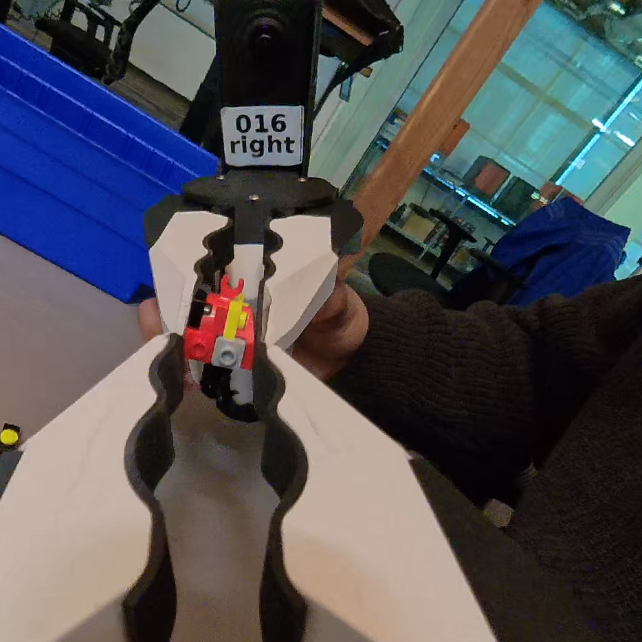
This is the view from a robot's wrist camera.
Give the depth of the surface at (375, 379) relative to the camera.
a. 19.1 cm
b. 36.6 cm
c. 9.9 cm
b
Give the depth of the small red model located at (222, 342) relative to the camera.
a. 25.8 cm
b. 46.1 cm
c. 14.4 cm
c
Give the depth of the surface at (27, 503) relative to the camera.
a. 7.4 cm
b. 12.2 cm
a
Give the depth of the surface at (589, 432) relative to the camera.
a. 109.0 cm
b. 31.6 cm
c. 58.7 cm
b
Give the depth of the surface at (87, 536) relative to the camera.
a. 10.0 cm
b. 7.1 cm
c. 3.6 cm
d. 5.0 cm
b
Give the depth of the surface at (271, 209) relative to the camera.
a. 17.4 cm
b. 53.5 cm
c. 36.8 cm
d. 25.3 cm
d
